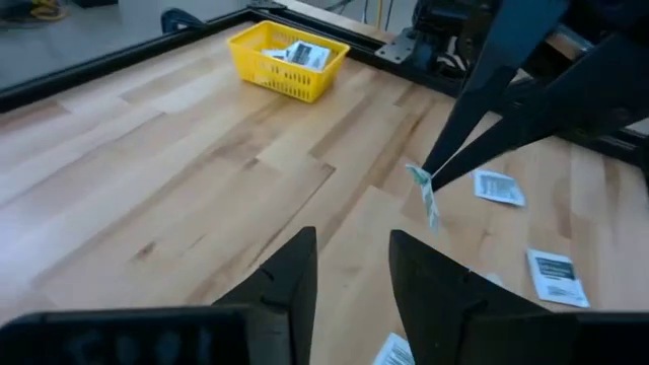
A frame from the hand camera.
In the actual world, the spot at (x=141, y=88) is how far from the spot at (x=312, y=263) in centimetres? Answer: 47.1 centimetres
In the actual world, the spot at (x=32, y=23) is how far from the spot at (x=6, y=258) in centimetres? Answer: 291.3 centimetres
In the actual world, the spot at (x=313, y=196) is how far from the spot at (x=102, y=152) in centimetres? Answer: 23.7 centimetres
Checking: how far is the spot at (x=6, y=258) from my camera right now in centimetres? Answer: 26.3 centimetres
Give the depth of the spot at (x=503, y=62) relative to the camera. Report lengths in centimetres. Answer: 12.1 centimetres
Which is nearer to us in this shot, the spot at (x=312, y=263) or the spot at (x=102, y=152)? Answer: The spot at (x=312, y=263)
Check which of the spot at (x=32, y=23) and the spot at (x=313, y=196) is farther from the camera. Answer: The spot at (x=32, y=23)
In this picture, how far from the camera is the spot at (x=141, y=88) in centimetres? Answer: 45.0 centimetres
